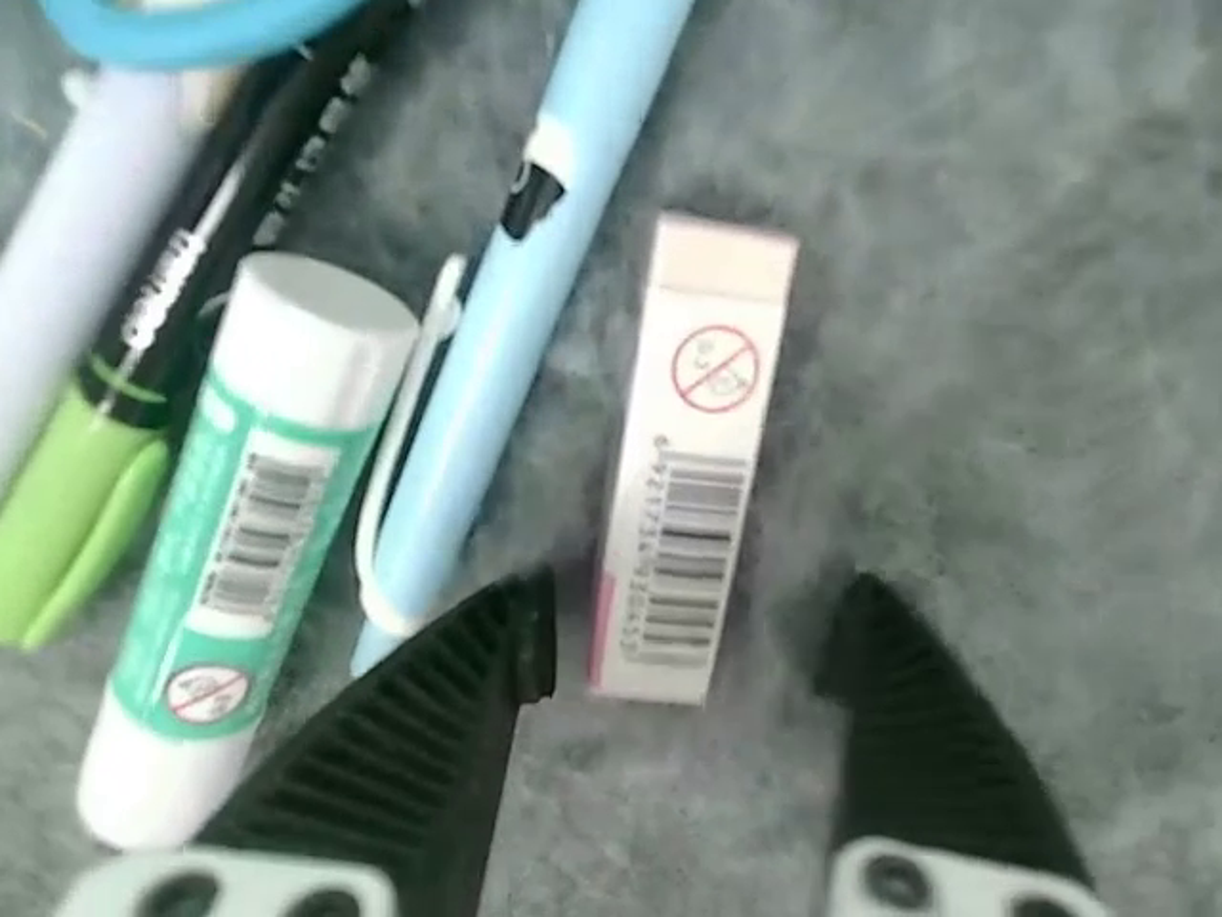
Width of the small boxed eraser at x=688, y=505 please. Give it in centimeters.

1.7 cm.

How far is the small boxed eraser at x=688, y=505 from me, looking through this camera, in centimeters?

10.8 cm.

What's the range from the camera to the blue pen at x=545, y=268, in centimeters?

9.6 cm.

